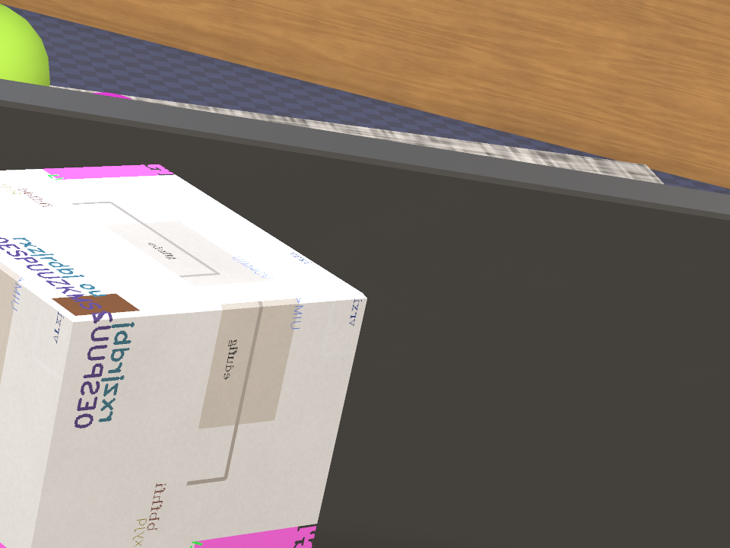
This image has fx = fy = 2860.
How far is the spot at pixel (147, 32) from where the picture was taken (m)? Format: JSON
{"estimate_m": 3.842}
Give the depth of the spot at pixel (316, 256) relative to the camera. [m] Format: JSON
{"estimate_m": 0.706}
How far is the spot at pixel (452, 238) from me, looking through this camera (m)? Format: JSON
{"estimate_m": 0.700}
How far would I have to move to get from the spot at pixel (643, 434) to the spot at pixel (572, 301) in a straight line (m)? Format: JSON
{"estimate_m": 0.067}
farther from camera: the spot at pixel (357, 153) than the spot at pixel (599, 521)? Format: JSON
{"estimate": false}
Estimate depth: the spot at pixel (572, 301). [m] Format: JSON
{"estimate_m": 0.721}
Tell me how far it is between the spot at pixel (599, 521) and the spot at pixel (452, 238). [m] Format: JSON
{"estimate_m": 0.142}
Let me know the depth of the spot at pixel (643, 434). [m] Format: JSON
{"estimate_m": 0.772}
